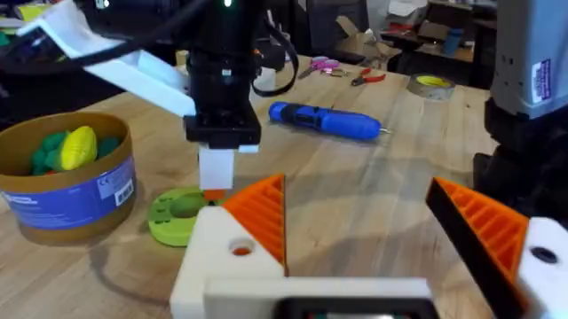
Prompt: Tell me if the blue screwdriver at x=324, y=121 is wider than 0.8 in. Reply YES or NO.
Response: YES

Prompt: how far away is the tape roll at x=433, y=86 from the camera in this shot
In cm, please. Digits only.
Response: 76

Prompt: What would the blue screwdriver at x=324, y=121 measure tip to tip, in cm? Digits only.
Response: 20

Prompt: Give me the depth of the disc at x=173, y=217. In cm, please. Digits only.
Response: 37

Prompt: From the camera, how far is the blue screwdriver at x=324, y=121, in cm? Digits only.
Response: 57

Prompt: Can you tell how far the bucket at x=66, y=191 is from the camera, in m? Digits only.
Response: 0.31

